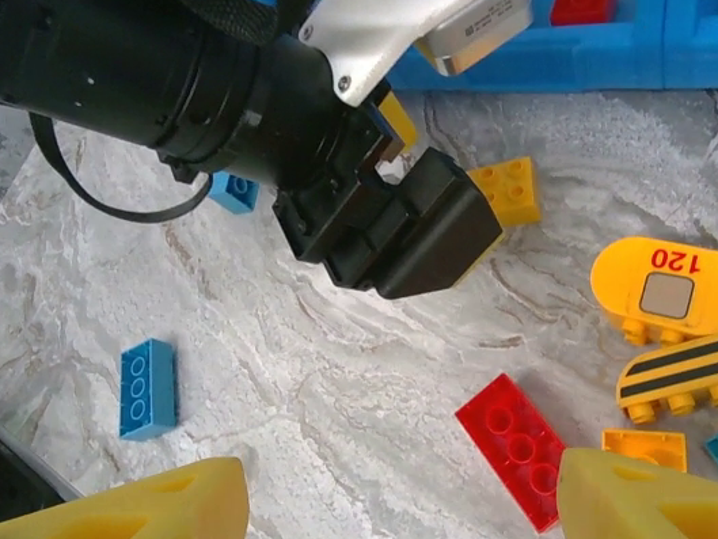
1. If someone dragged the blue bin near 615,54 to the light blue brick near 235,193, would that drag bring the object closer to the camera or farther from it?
farther
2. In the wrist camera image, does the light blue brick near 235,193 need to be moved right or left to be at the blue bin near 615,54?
right
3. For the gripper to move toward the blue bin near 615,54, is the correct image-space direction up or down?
up
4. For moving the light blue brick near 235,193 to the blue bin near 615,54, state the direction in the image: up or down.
up
